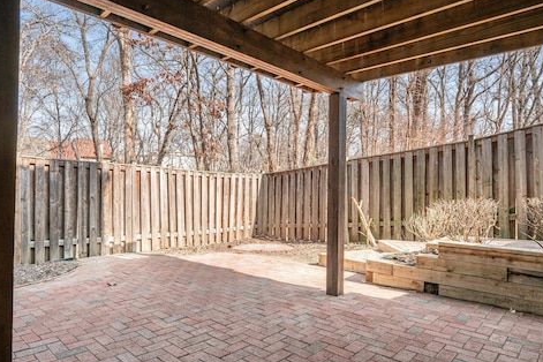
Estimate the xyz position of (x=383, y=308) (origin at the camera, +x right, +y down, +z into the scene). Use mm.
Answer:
(1122, 1298, 3494)

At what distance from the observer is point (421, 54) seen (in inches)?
140

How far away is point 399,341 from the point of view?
106 inches

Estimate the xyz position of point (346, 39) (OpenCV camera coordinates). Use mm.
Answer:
(686, -1313, 3300)

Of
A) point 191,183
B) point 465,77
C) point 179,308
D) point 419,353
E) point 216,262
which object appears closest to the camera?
point 419,353

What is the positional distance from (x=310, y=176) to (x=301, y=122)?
692 cm

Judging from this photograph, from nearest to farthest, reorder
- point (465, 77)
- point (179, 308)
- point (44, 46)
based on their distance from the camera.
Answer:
point (179, 308)
point (44, 46)
point (465, 77)

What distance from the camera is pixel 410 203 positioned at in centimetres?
676

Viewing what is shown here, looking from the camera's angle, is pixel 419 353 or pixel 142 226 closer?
pixel 419 353

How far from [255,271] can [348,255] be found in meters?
1.48

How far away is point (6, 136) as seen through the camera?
1.54m

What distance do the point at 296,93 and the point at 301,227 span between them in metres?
6.50

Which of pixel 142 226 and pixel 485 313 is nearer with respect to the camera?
pixel 485 313

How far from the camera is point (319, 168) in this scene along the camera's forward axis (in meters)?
7.98

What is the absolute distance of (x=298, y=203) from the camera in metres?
8.43

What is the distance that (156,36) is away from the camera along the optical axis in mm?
2787

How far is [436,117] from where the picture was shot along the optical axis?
12588mm

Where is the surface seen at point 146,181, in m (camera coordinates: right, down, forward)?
(-2.54, 0.02, 6.68)

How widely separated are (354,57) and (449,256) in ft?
8.00

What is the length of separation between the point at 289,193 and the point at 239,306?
531 cm

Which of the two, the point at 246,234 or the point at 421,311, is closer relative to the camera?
the point at 421,311

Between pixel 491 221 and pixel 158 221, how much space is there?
18.7 feet

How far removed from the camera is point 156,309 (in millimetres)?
3261
